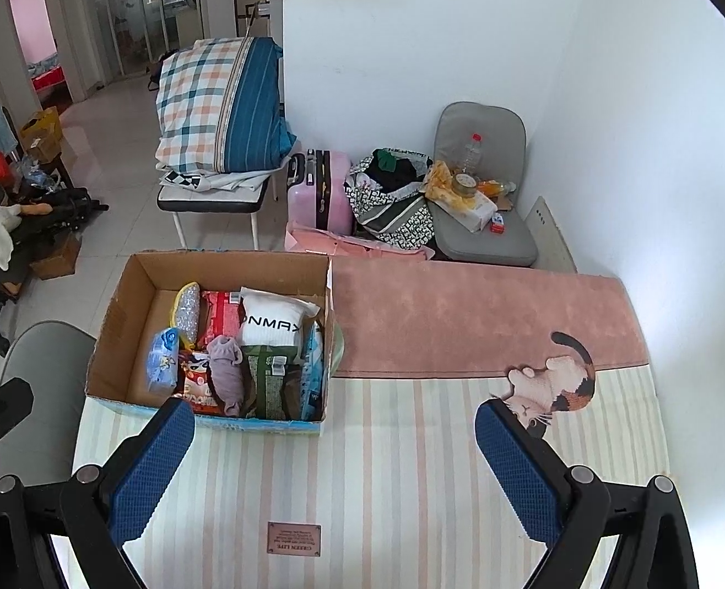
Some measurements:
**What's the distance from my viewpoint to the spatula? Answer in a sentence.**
I can't tell, because I don't see any spatula.

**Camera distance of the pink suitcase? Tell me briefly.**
Around 1122mm.

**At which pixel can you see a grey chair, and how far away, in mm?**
(484, 247), 1146mm

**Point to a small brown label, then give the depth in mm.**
(293, 539), 379mm

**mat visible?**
Yes.

